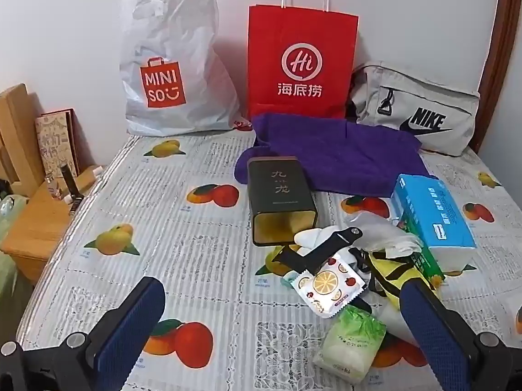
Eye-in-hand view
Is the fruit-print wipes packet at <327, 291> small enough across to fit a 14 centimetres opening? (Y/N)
Y
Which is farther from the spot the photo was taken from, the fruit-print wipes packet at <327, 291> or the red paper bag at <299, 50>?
red paper bag
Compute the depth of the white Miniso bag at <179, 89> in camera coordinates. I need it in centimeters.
48
